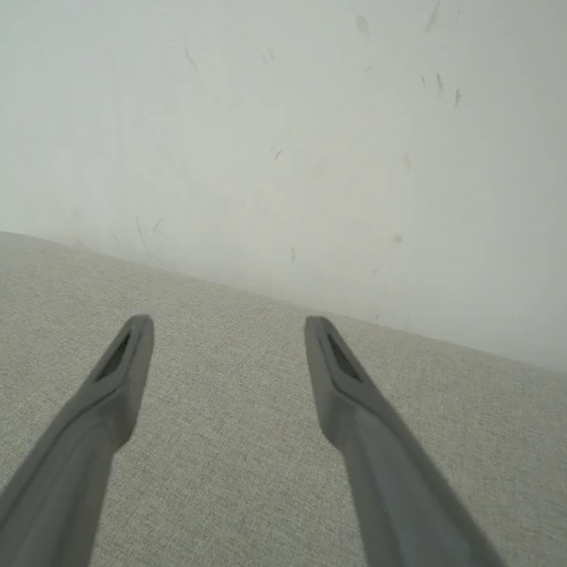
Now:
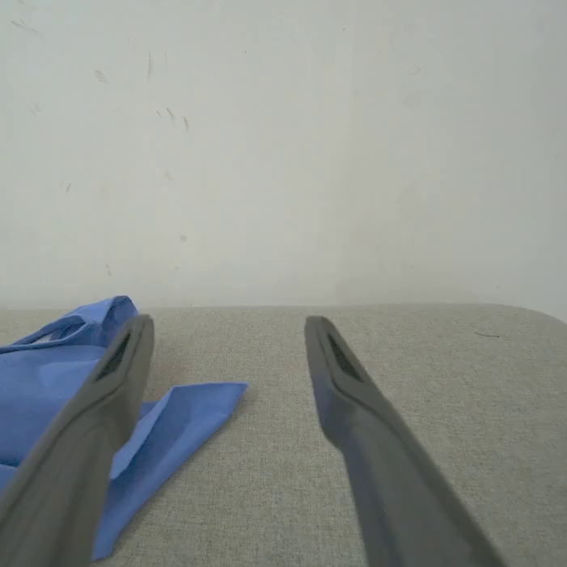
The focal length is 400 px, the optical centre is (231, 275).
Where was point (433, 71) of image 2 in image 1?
out of view
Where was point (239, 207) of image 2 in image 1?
[489, 219]
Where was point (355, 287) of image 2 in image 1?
out of view
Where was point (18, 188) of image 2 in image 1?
[221, 147]
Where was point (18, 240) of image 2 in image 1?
[205, 202]
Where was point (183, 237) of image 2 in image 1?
[396, 239]
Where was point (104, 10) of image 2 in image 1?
out of view
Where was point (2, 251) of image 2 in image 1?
[186, 210]
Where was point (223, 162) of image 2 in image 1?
[489, 157]
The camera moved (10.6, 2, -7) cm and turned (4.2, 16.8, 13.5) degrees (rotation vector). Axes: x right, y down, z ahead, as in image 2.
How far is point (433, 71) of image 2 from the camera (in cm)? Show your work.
Match in image 1: out of view, so can't triangulate
Depth by eye ≈ 42.5 cm
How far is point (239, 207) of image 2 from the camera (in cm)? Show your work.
Match in image 1: (489, 219)
Lens distortion: small
Without the rotation = (489, 219) rotated by (-4.2, -16.8, -13.5) degrees = (331, 215)
Disparity in x = 331 − 239 = 92 px
Pixels from centre = 331 − 231 = 100 px
Depth = (focal length × move right − pixels from centre × move ahead) / disparity = (400 × 10.6 − 100 × (-7)) / 92 = (4240 − (-700)) / 92 = 4940 / 92 = 53.7 cm
